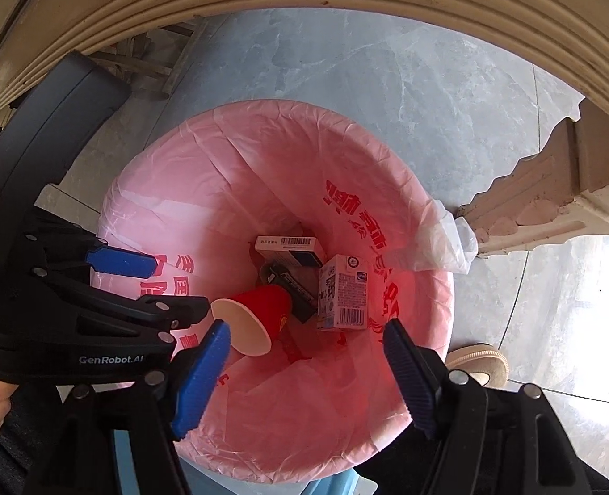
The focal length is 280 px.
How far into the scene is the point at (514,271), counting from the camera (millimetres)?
343 millimetres
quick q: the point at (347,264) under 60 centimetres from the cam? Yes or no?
Yes
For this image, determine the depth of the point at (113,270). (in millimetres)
152 millimetres
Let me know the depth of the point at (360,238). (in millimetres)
264 millimetres
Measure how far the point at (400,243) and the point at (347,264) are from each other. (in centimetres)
14.6 centimetres
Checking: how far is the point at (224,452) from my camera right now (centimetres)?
14.7 centimetres
